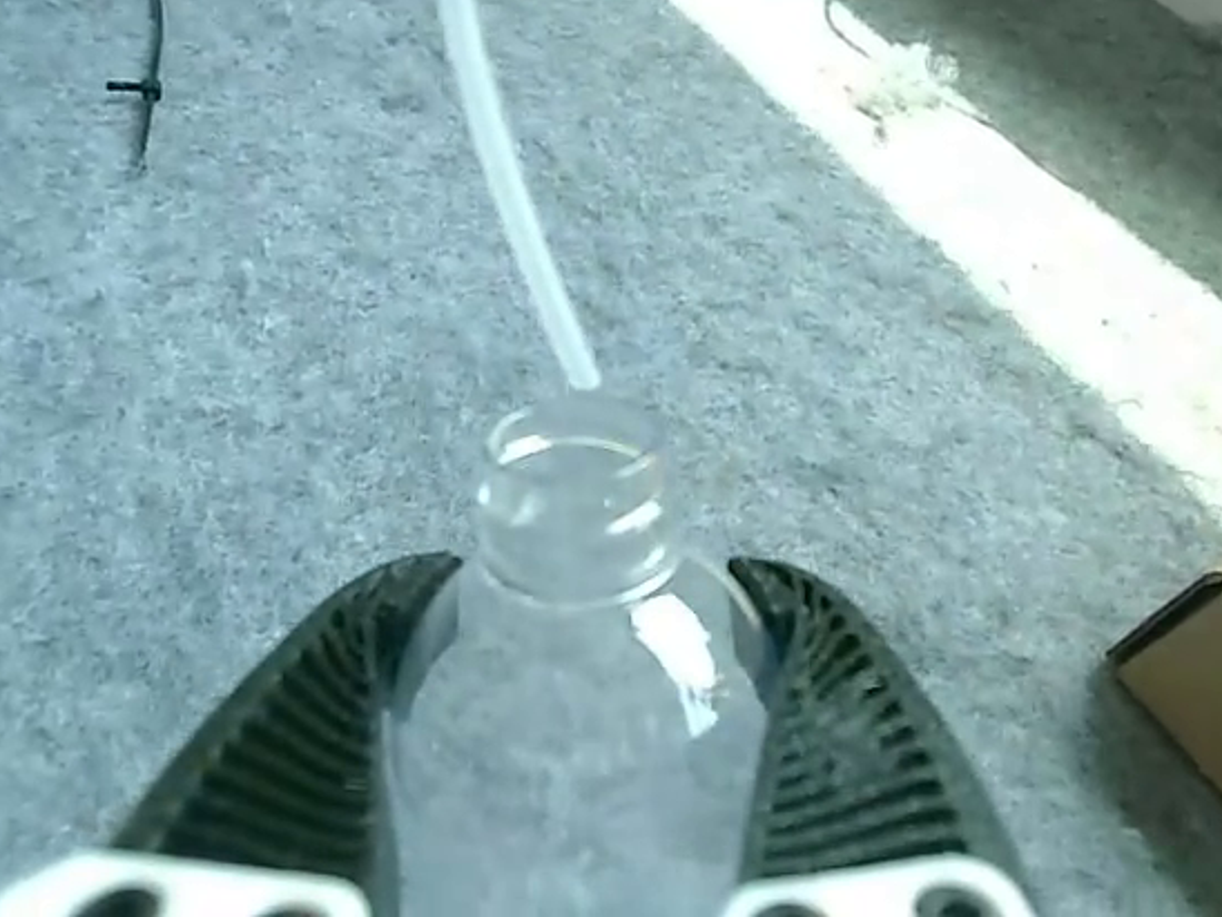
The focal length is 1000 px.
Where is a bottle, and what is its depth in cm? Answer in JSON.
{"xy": [542, 621], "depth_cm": 10.6}
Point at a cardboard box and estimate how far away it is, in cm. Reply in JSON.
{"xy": [1220, 661], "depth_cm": 19.4}
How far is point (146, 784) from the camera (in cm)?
17.9
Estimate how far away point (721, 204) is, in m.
0.301
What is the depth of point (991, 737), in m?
0.209
